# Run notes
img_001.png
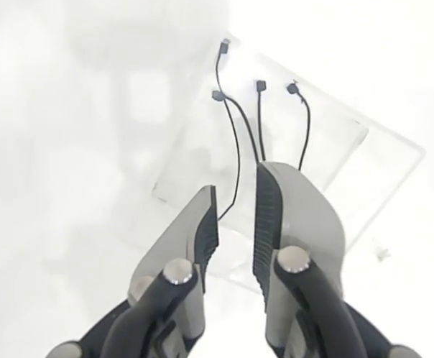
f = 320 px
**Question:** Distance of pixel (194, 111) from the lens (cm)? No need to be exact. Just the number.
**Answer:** 16

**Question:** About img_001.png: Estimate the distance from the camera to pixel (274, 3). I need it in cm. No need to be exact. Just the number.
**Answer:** 14

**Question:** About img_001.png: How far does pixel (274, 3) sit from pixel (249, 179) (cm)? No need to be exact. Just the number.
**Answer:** 8

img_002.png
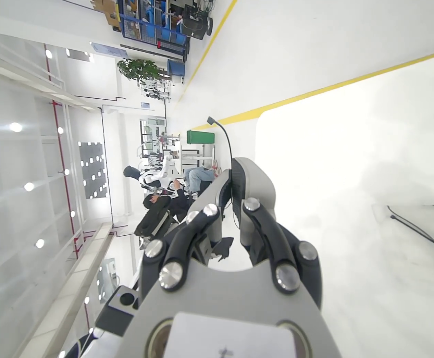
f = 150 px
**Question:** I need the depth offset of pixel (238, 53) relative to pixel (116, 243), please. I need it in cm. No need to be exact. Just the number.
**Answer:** -458

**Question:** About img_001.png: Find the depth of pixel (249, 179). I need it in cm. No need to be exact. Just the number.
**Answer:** 17

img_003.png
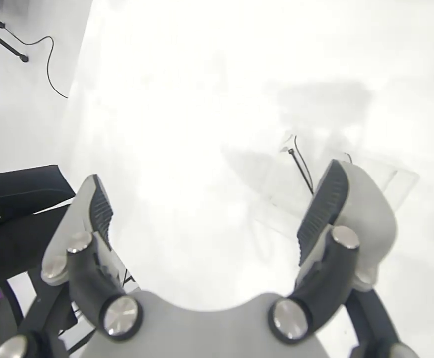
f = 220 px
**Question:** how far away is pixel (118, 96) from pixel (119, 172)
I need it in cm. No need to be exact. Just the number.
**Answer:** 13

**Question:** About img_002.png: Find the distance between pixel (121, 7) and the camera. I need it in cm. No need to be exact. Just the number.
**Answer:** 314

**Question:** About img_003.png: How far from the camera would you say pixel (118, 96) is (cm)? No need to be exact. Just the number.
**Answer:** 33

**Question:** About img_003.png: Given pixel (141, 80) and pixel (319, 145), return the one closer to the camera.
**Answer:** pixel (319, 145)

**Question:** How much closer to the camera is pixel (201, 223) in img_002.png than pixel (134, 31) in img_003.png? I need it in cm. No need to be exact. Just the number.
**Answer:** 20

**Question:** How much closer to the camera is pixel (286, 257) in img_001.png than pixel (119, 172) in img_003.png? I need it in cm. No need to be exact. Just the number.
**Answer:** 29

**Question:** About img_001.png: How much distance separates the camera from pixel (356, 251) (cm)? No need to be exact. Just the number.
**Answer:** 19

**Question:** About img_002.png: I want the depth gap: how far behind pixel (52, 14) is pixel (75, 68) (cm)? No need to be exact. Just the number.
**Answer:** 218

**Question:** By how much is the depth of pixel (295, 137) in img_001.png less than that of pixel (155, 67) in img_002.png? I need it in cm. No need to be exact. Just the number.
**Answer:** 427

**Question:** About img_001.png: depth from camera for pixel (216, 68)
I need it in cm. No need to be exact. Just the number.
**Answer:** 15

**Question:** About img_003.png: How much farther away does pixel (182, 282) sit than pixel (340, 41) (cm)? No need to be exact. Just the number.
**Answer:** 17

